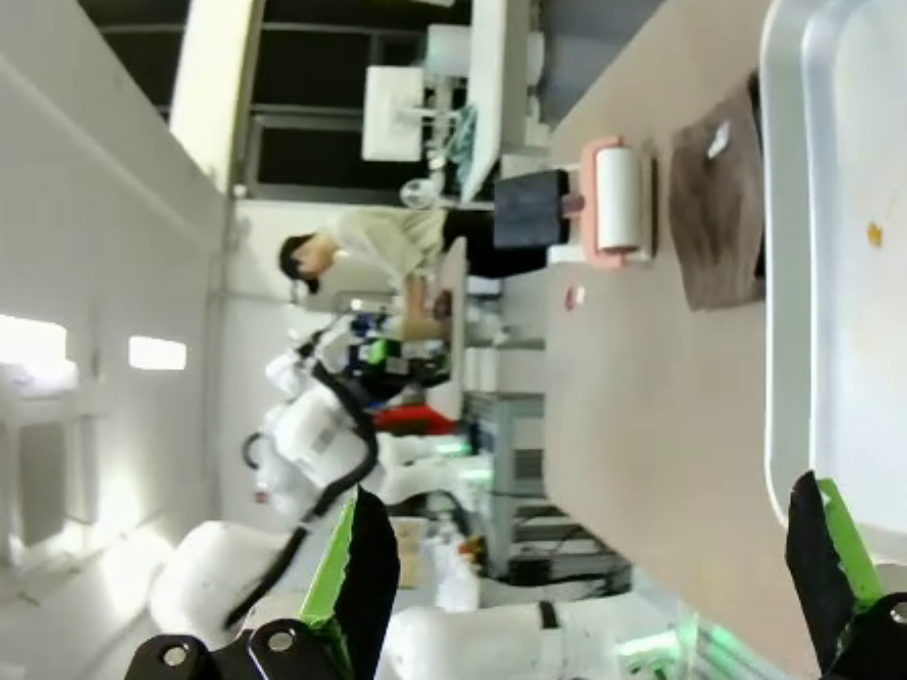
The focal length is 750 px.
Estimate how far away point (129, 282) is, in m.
3.727
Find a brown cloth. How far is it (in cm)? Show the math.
Position in the image: (715, 192)
Edges: (715, 107), (715, 309)
Apparent size = 309 − 107 = 202 px
Physical size ≈ 16.7 cm
Depth = focal length × physical size / apparent size = 750 × 16.7 / 202 = 62.0 cm
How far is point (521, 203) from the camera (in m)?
0.815
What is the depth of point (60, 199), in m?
2.788
